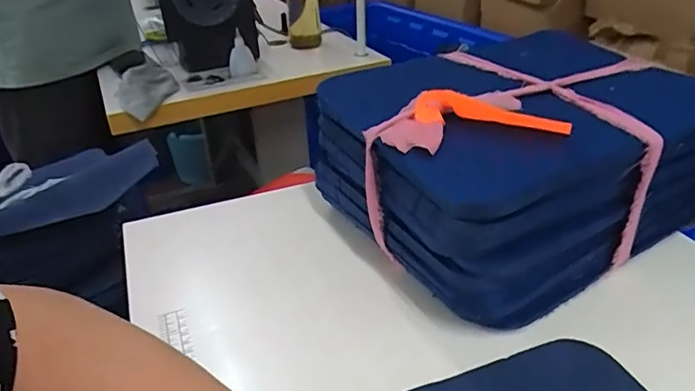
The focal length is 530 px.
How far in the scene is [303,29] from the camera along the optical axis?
114.2cm

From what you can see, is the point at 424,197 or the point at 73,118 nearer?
the point at 424,197

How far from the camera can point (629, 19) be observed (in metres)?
2.137

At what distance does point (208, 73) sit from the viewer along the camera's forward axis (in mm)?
1028

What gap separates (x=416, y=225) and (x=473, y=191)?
6.6cm

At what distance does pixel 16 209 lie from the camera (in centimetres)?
58.0

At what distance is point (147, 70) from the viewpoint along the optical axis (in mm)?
903

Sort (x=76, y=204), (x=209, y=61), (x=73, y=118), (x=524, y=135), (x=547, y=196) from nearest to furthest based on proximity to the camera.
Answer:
1. (x=547, y=196)
2. (x=524, y=135)
3. (x=76, y=204)
4. (x=209, y=61)
5. (x=73, y=118)

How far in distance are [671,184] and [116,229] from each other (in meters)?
0.578

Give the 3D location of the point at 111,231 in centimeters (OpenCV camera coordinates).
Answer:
(-26.8, 4.1, 61.1)

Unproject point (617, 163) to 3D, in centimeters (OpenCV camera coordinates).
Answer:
(21.0, -2.5, 41.0)

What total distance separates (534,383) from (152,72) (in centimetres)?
75.6

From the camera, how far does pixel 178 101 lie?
35.57 inches

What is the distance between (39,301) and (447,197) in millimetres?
274

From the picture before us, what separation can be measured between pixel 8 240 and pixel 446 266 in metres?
0.455

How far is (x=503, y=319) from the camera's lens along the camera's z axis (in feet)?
1.395

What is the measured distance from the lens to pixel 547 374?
39.9cm

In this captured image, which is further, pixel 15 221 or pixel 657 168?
pixel 15 221

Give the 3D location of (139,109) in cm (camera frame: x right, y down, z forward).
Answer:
(-34.2, -14.3, 88.0)

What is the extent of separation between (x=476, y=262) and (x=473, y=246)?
0.013 meters

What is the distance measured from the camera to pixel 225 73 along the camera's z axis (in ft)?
3.382

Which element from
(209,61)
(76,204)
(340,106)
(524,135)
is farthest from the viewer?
(209,61)

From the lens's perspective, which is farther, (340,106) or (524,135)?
(340,106)
